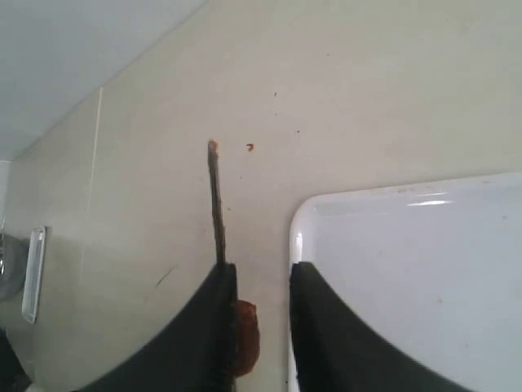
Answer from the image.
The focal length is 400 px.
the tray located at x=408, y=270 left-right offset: 9.2 cm to the right
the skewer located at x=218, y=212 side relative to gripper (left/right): Left
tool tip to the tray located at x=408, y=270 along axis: 11.4 cm
